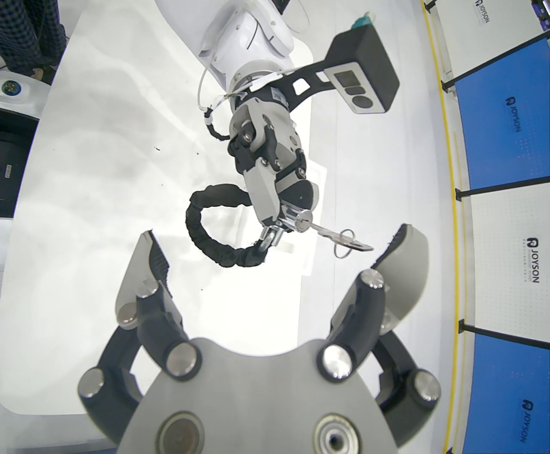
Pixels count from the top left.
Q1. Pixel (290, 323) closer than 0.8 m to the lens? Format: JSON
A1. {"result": true}

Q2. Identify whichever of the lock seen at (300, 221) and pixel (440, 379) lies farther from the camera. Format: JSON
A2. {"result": "pixel (440, 379)"}

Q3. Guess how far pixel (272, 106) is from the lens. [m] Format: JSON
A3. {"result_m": 0.208}

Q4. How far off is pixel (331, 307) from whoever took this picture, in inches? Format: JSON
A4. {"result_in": 52.7}

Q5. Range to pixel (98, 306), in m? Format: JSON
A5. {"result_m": 0.356}

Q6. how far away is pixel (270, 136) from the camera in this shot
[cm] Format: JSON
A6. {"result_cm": 17.8}

